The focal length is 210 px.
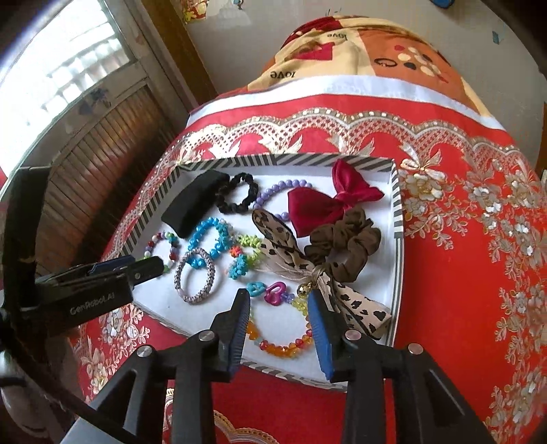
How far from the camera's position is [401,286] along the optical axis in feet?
0.428

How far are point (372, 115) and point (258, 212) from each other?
0.246m

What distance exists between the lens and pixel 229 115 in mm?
356

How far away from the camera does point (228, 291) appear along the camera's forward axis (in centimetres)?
20.6

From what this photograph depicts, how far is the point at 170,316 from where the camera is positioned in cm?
20.8

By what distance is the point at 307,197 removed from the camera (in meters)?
0.193

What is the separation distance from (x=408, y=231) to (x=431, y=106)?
24.2 cm

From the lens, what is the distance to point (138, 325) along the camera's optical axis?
215 mm

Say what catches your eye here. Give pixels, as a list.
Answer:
- orange bead bracelet (283, 345)

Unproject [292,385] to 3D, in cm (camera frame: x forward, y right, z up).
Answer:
(14.5, 1.4, -11.7)

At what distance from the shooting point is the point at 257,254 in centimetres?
20.8

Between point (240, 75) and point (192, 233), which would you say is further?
point (240, 75)

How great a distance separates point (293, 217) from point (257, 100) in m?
0.298

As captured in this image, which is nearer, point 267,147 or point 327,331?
point 327,331

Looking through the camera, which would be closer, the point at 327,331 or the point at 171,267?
the point at 327,331

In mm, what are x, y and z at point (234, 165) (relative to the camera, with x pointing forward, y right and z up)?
(282, -59, 109)

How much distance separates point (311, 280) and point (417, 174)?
0.654 ft

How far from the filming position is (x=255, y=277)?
206mm
